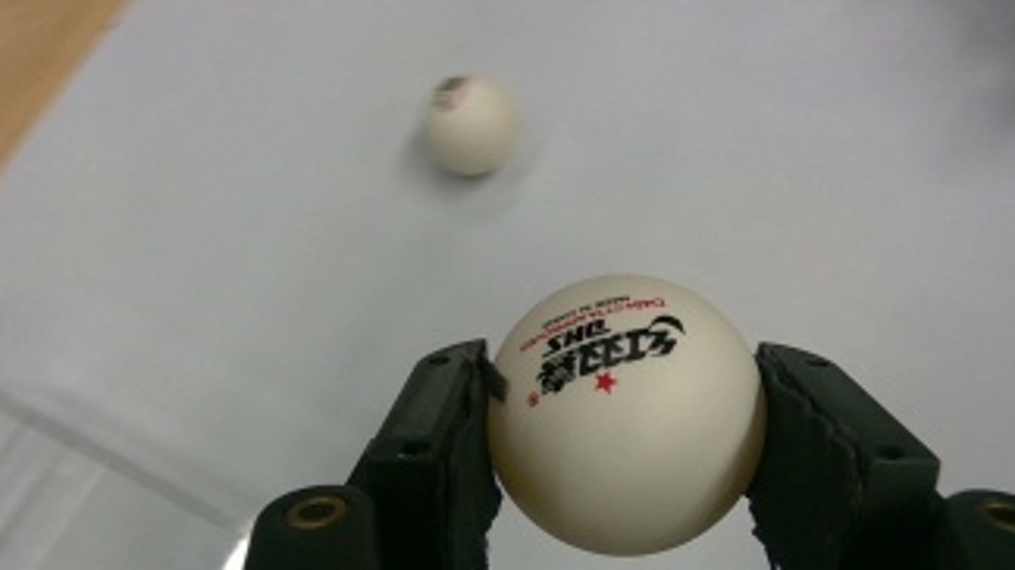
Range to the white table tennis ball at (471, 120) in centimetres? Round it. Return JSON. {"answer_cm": 27}
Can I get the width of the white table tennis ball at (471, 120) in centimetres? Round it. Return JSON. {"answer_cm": 4}
